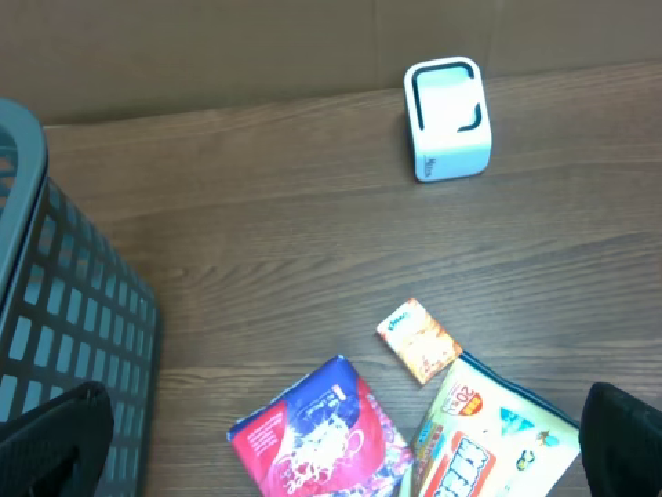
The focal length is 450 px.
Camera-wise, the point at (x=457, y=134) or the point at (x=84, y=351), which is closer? In this photo, of the point at (x=457, y=134) and the point at (x=84, y=351), the one closer to the camera is the point at (x=84, y=351).
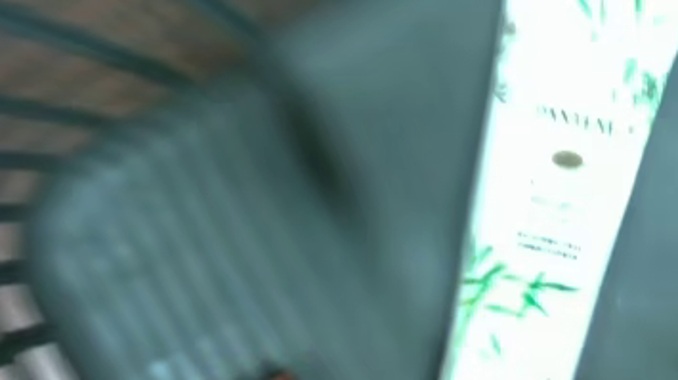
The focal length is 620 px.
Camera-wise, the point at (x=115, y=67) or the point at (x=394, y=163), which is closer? In this photo, of the point at (x=115, y=67) and the point at (x=394, y=163), the one closer to the camera is the point at (x=115, y=67).
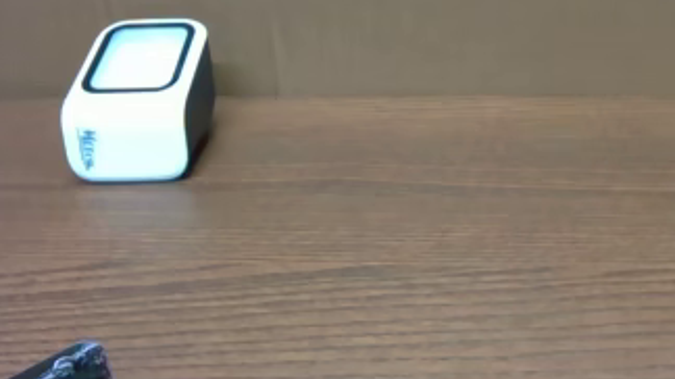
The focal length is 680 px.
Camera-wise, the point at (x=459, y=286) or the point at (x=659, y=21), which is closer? In this photo, of the point at (x=459, y=286) and the point at (x=659, y=21), the one closer to the camera is the point at (x=459, y=286).
